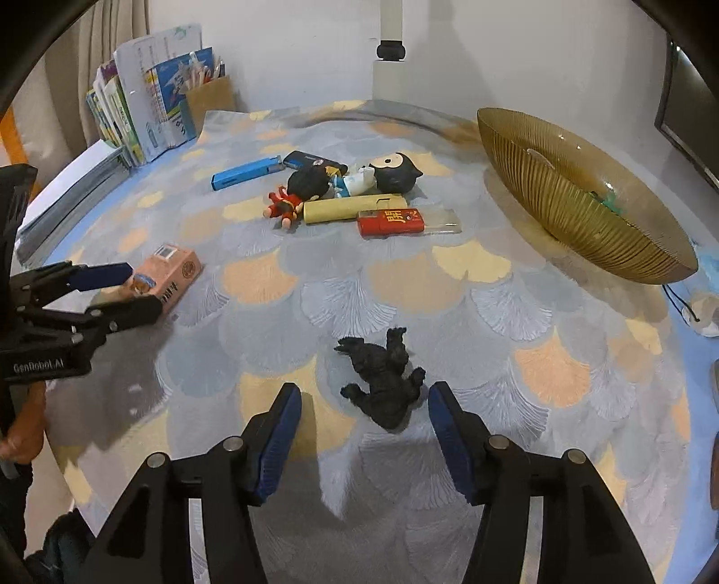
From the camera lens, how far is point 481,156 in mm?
275

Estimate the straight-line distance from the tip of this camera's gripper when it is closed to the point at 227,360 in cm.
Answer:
7.4

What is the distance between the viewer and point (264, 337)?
0.465ft

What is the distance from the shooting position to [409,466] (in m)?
0.104

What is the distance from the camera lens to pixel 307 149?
0.273 m

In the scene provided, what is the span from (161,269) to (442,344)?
0.614 ft

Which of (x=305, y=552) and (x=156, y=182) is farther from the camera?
(x=156, y=182)

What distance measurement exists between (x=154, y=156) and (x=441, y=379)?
2.099 ft

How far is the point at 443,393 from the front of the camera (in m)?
0.101

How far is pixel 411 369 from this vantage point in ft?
0.431

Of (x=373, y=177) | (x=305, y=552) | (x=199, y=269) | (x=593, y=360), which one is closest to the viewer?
(x=305, y=552)

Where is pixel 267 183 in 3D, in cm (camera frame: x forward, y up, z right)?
(24.4, 13.5, -9.6)

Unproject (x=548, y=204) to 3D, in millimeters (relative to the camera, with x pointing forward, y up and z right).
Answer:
(143, 76, 124)

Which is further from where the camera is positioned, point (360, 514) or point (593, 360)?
point (593, 360)

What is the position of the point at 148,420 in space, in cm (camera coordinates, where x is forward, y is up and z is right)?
(11.1, -5.7, -11.8)

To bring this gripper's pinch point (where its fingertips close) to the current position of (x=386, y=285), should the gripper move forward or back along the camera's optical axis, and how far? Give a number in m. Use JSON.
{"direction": "forward", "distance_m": 0.033}

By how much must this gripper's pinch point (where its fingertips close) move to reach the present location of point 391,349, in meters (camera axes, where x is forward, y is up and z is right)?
(0.000, 0.022, 0.013)

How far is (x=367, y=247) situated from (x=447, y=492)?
15.2 cm

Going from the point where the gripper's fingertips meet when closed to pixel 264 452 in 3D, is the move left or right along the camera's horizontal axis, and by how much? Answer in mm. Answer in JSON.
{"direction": "left", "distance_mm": 31}

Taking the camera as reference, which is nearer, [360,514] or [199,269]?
[360,514]

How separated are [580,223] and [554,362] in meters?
0.090

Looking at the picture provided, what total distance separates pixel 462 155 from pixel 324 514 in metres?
0.355

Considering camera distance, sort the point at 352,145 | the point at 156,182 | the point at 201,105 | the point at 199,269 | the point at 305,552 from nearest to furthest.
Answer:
the point at 305,552 < the point at 199,269 < the point at 352,145 < the point at 156,182 < the point at 201,105

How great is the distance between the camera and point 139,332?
0.144 metres

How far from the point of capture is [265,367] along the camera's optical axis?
13.2 centimetres

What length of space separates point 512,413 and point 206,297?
0.624 feet

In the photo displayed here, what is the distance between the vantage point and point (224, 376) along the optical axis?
128mm
